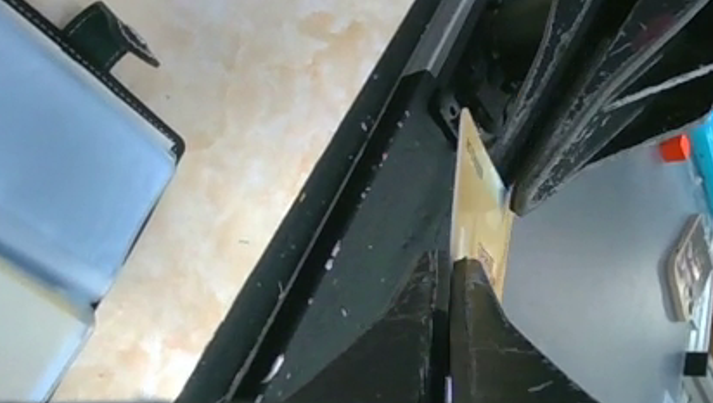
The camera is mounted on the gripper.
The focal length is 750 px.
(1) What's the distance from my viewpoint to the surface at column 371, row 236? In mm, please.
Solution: 399 mm.
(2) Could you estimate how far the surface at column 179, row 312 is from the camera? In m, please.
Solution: 0.307 m.
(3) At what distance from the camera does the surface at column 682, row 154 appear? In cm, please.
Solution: 78.7 cm.
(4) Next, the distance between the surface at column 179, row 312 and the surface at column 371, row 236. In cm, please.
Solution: 12.3 cm.
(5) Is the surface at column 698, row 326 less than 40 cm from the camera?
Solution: No.
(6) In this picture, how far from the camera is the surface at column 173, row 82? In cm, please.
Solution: 31.4 cm.
